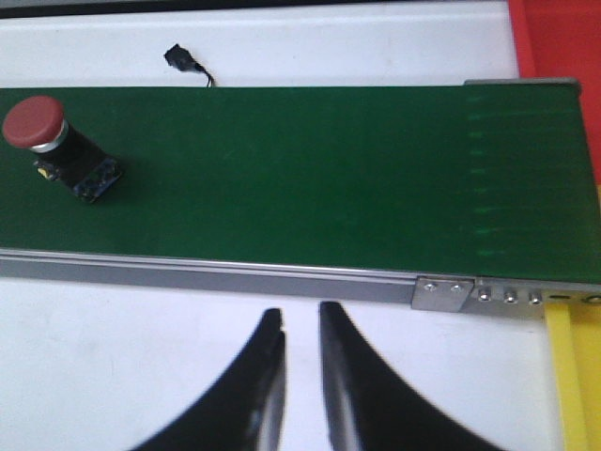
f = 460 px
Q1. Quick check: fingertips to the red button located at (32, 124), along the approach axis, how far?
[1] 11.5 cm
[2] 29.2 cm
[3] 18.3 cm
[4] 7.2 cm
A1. 3

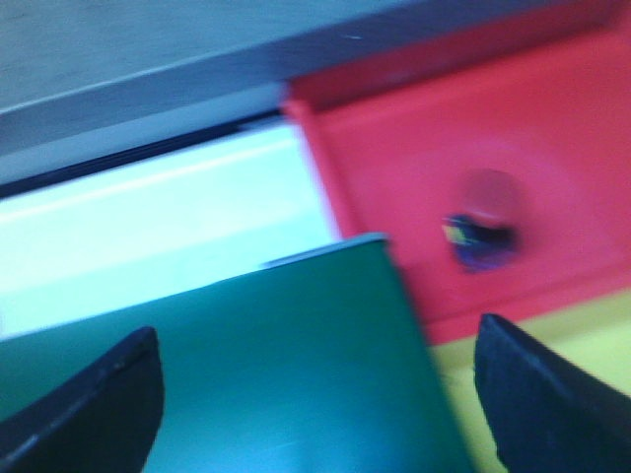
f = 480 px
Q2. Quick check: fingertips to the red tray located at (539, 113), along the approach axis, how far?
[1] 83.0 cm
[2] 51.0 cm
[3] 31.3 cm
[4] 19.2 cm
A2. 3

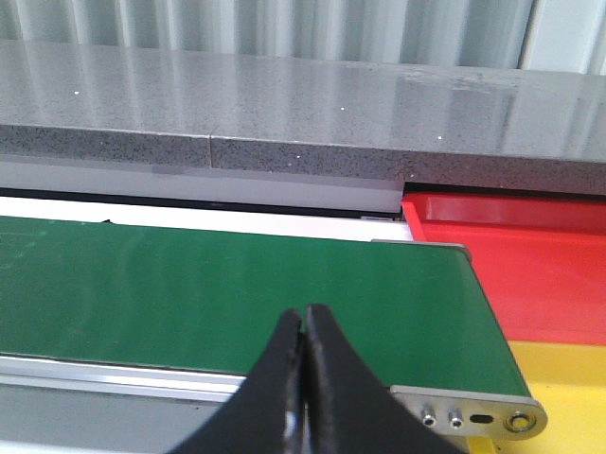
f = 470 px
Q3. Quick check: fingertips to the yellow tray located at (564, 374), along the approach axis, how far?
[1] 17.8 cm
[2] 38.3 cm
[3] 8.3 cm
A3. 1

